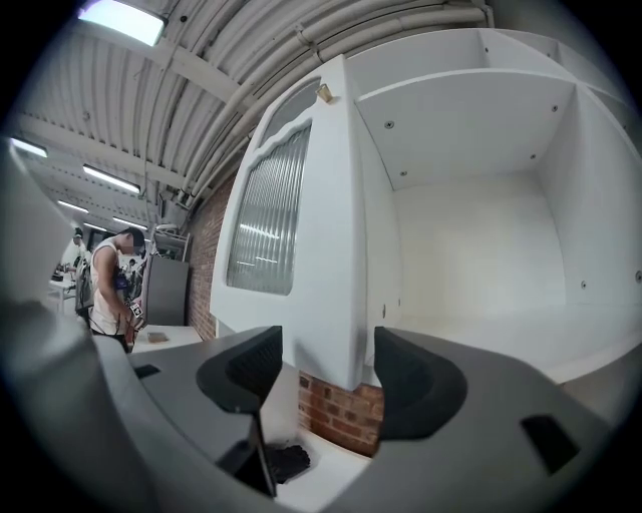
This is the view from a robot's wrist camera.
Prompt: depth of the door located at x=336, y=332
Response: The depth is 0.087 metres.

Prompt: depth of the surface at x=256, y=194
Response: The depth is 0.229 metres.

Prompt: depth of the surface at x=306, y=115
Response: The depth is 0.188 metres.

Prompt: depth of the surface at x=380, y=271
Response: The depth is 0.124 metres.

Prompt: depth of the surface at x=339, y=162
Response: The depth is 0.117 metres.

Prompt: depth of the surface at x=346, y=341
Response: The depth is 0.082 metres.

